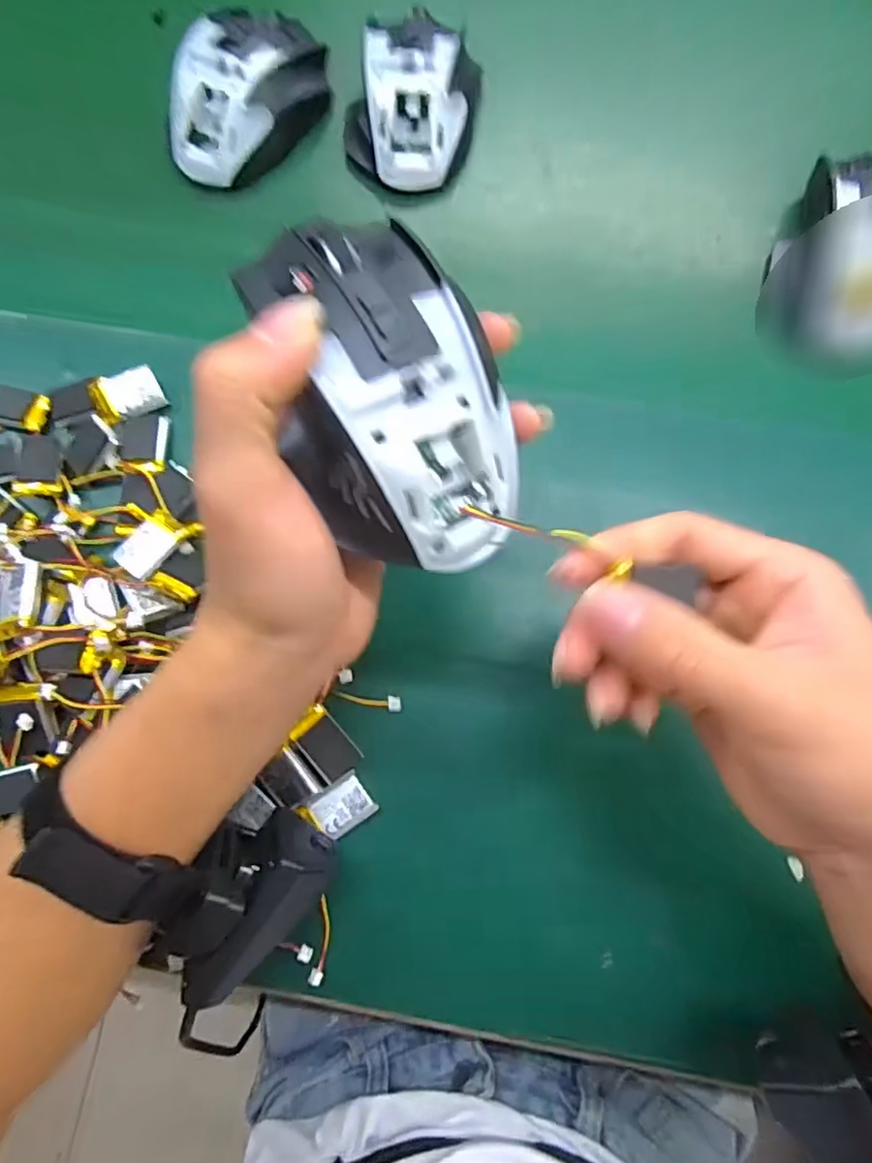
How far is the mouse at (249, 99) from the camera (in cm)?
35.0
